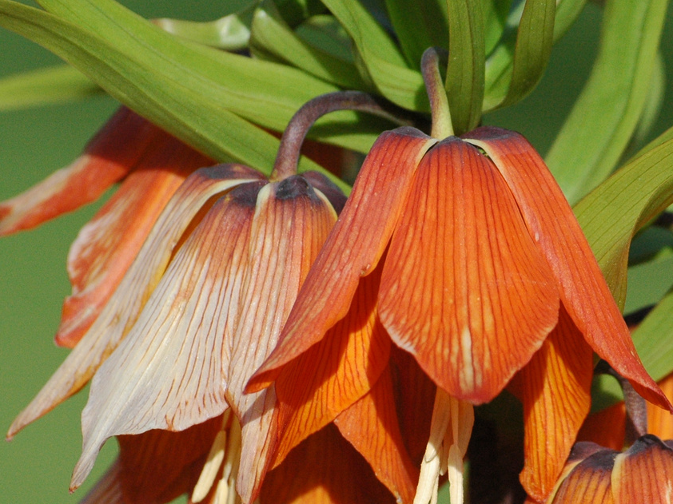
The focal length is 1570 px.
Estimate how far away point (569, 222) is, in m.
0.224
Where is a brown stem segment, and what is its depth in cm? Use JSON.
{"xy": [311, 117], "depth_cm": 24.1}
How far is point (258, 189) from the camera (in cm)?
23.9
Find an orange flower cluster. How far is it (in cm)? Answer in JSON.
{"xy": [383, 411], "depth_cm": 23.4}
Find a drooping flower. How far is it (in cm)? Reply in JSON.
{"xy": [208, 405], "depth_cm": 22.6}
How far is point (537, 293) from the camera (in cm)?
21.8
